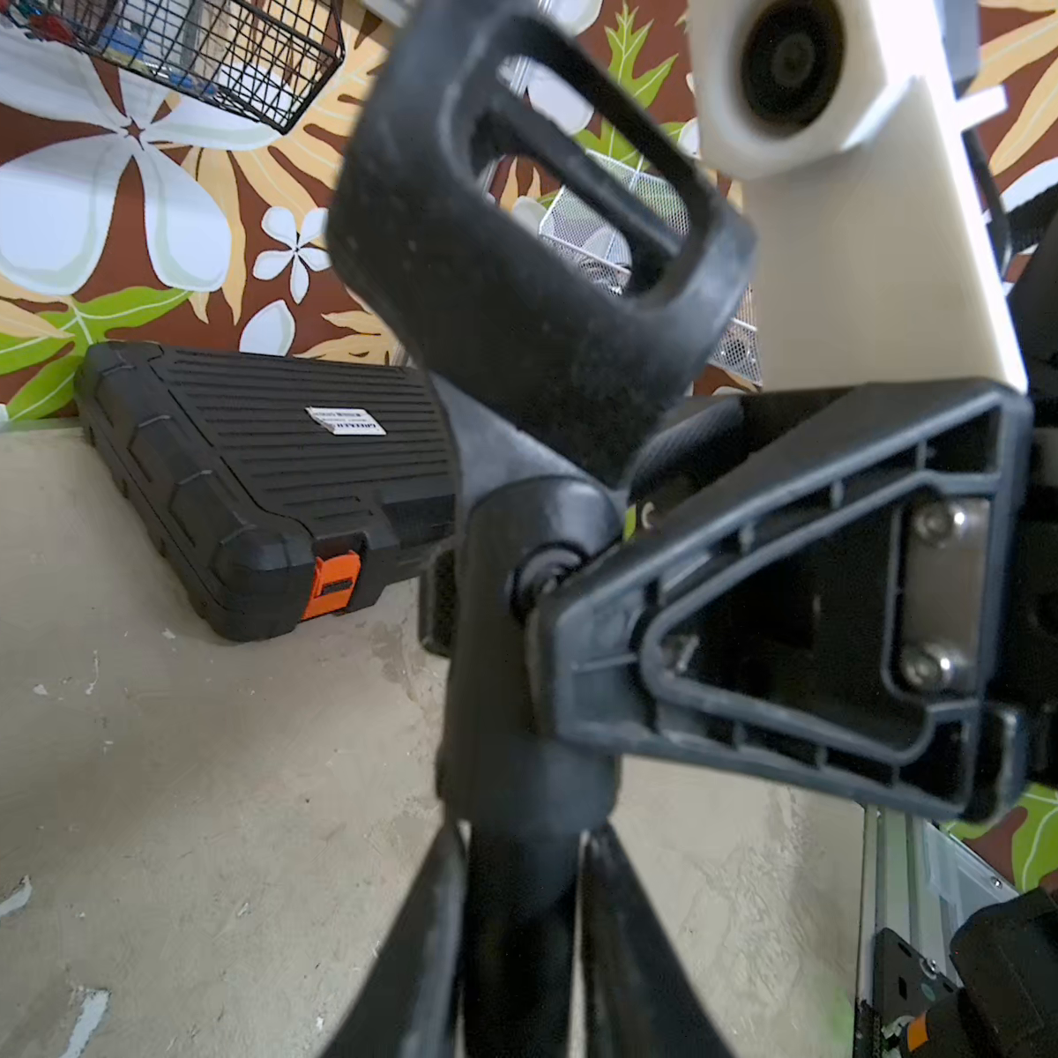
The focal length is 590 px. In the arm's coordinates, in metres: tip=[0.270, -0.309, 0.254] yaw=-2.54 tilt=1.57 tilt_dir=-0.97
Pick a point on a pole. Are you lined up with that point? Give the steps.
Pole: pixel (521, 927)
Spot straight below the gripper: (532, 855)
Error right in the image ~ -0.005 m
Error up in the image ~ -0.016 m
Image right, in the arm's axes = (cos(yaw), sin(yaw)) = (cos(-2.54), sin(-2.54)) = (-0.824, -0.566)
Image up, in the arm's axes = (-sin(yaw), cos(yaw)) = (0.566, -0.824)
Move = error right * image right + error up * image up = -0.005 * (-0.824, -0.566) + (-0.016) * (0.566, -0.824) = (-0.005, 0.016) m
Target = tip + move = (0.270, -0.309) + (-0.005, 0.016) = (0.265, -0.293) m
Length of the move = sqrt((-0.005)**2 + 0.016**2) = 0.017 m
Lined up (within 0.02 m)? 0.017 < 0.02, so yes
